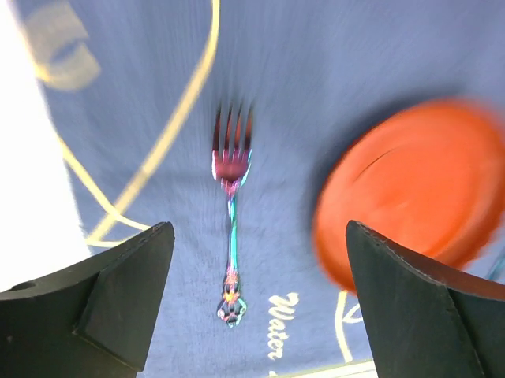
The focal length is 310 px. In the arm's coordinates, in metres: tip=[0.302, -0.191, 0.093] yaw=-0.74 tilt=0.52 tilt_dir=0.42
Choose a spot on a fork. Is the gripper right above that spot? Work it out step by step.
Fork: pixel (230, 163)
Going straight down, the gripper lands at: (235, 174)
Gap right in the picture ≈ -0.004 m
Gap up in the picture ≈ 0.009 m
Picture right, in the arm's axes = (cos(yaw), sin(yaw)) = (cos(-0.74), sin(-0.74)) = (0.738, -0.674)
Picture up, in the arm's axes = (-sin(yaw), cos(yaw)) = (0.674, 0.738)
Move = gap right * picture right + gap up * picture up = -0.004 * (0.738, -0.674) + 0.009 * (0.674, 0.738) = (0.003, 0.009) m
Goal = tip + move = (0.302, -0.191) + (0.003, 0.009) = (0.305, -0.182) m
Distance to move = sqrt(0.003^2 + 0.009^2) = 0.009 m
Lined up (within 0.02 m)? 0.009 < 0.02, so yes
